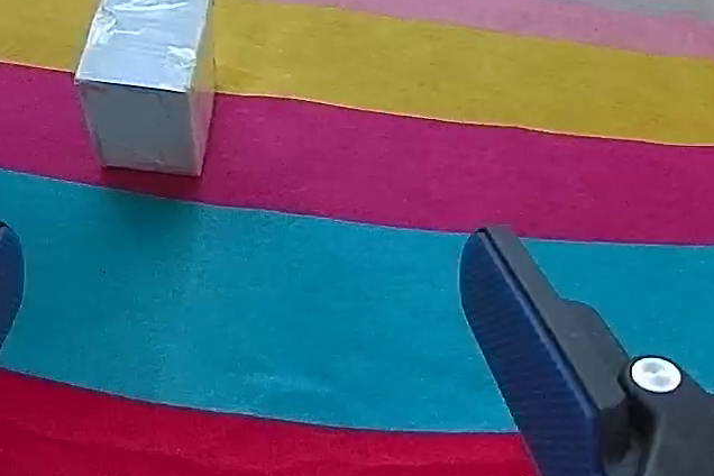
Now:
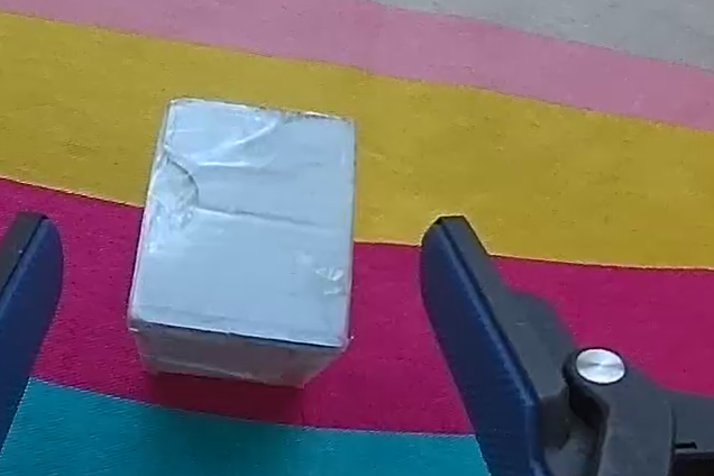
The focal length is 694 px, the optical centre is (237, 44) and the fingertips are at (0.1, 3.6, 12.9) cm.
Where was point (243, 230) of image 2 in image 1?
[145, 38]
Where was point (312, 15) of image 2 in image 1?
out of view
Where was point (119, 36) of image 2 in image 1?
out of view
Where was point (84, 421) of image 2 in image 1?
[53, 197]
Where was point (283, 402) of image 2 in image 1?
[187, 186]
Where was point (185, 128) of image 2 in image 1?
out of view
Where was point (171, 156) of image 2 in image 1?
[103, 8]
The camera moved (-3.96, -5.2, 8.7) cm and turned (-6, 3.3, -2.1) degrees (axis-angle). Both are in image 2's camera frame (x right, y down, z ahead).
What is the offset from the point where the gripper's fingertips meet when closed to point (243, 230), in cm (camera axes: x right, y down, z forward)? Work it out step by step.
In image 1: (145, 38)
Lens distortion: small
Without the rotation = (145, 38) rotated by (6, -3.3, 2.1) degrees = (105, -40)
Parallax in y = -40 - 230 = -270 px
Pixels from centre = -40 - 44 = -84 px
Depth = (focal length × move down - pixels from centre × move ahead) / parallax = (694 × (-5.2) - (-84) × 8.7) / (-270) = (-3608.8 - (-730.8)) / (-270) = -2878 / (-270) = 10.7 cm
Right of the camera = (x - centre x) × depth / focal length = (243 - 237) × 10.7 / 694 = 0.1 cm
Down from the camera = (y - centre y) × depth / focal length = (230 - 44) × 10.7 / 694 = 2.9 cm
From the fingertips = (right, down, depth) - fingertips = (0.1, 2.9, 10.7) - (0.1, 3.6, 12.9) = (0.0, -0.7, -2.2) cm
Is that point where the fingertips would close? maybe
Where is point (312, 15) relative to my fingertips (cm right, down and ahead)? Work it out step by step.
In image 1: out of view, so can't triangulate
Estimated depth ≈ 18.4 cm
Right of the camera = (x - centre x) × depth / focal length = (312 - 237) × 18.4 / 694 = 2.0 cm
Down from the camera = (y - centre y) × depth / focal length = (15 - 44) × 18.4 / 694 = -0.8 cm
From the fingertips = (right, down, depth) - fingertips = (2.0, -0.8, 18.4) - (0.1, 3.6, 12.9) = (1.9, -4.4, 5.5) cm
Is that point where the fingertips would close? no
